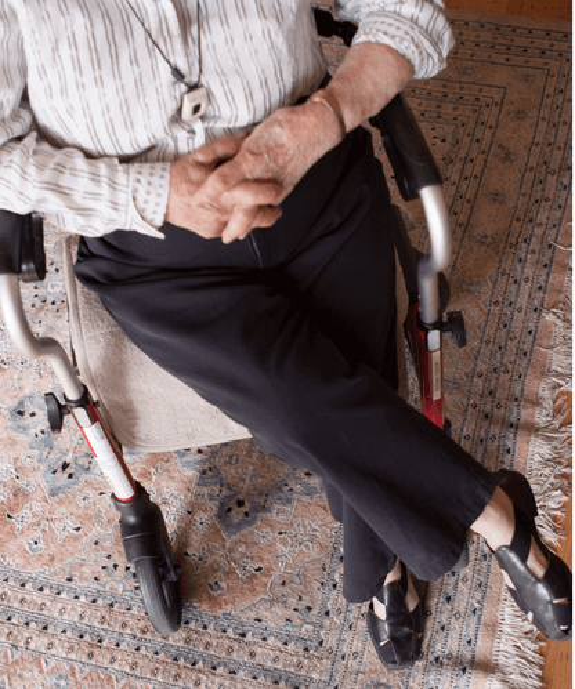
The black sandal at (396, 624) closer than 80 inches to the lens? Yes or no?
Yes.
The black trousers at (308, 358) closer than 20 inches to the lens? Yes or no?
No.
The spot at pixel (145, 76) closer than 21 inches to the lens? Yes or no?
No.
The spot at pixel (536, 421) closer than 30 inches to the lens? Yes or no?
No.
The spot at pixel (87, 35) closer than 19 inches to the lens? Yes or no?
No.
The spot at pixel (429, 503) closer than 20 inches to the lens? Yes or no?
No.
